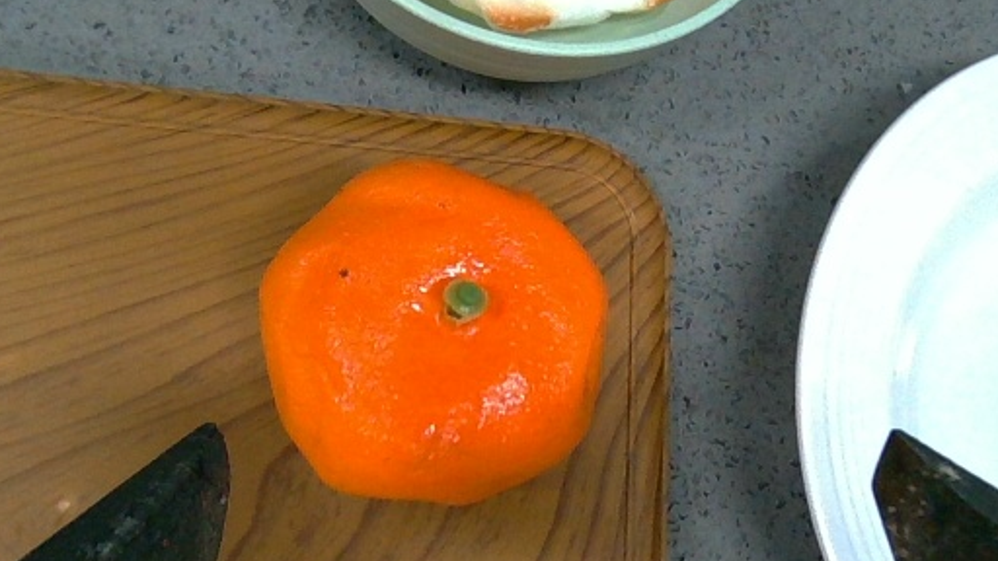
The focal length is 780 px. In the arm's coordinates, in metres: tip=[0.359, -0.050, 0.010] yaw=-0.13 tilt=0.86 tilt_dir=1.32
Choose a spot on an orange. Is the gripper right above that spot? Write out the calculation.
Orange: pixel (433, 334)
Going straight down, the gripper lands at: (488, 495)
Gap right in the image ≈ -0.014 m
Gap up in the image ≈ 0.026 m
Image right, in the arm's axes = (cos(yaw), sin(yaw)) = (cos(-0.13), sin(-0.13)) = (0.992, -0.130)
Image up, in the arm's axes = (-sin(yaw), cos(yaw)) = (0.130, 0.992)
Move = gap right * image right + gap up * image up = -0.014 * (0.992, -0.130) + 0.026 * (0.130, 0.992) = (-0.011, 0.028) m
New position = tip + move = (0.359, -0.050) + (-0.011, 0.028) = (0.348, -0.022) m
Distance to move = sqrt((-0.011)^2 + 0.028^2) = 0.030 m
Lined up (within 0.02 m)? 0.030 >= 0.02, so no
